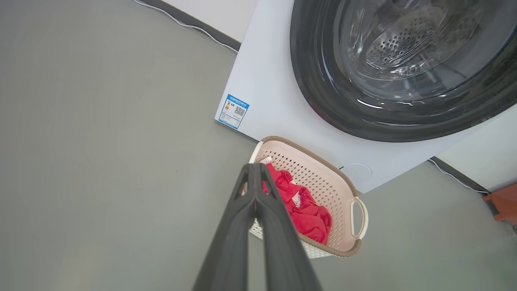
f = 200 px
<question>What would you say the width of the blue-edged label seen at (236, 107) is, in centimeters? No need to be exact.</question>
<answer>6 cm</answer>
